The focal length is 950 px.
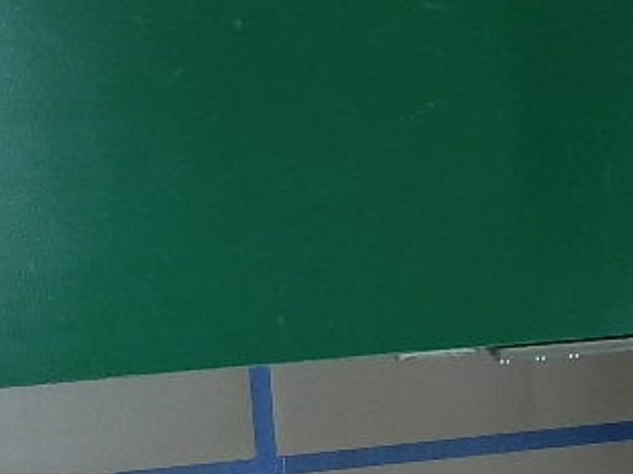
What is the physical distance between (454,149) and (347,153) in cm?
4.1

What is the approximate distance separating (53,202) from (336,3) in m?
0.128

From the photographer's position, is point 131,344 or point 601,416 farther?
point 601,416

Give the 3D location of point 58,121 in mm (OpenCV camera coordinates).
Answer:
(-95, -43, 350)

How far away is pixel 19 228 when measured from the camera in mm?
355

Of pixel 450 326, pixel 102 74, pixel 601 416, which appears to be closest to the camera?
pixel 102 74

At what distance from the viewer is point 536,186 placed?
370 millimetres

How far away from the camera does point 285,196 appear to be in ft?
1.187

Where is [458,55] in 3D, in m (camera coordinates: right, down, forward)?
(0.053, -0.067, 0.360)

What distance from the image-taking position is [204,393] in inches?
17.49

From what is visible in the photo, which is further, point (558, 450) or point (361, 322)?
point (558, 450)

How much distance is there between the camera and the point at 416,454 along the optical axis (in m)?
0.459

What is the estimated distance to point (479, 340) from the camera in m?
0.375

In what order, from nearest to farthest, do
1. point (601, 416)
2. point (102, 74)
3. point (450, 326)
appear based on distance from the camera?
point (102, 74)
point (450, 326)
point (601, 416)

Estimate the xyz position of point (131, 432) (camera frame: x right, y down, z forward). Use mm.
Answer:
(-88, 93, 444)

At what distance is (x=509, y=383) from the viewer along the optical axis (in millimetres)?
457

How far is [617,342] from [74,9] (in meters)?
0.246

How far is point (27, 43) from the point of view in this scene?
0.345 m

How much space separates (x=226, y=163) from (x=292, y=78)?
0.131 ft

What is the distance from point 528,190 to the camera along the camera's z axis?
370mm

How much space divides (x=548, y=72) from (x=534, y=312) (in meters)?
0.092

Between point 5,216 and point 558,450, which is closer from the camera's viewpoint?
point 5,216

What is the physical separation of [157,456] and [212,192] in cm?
15.6
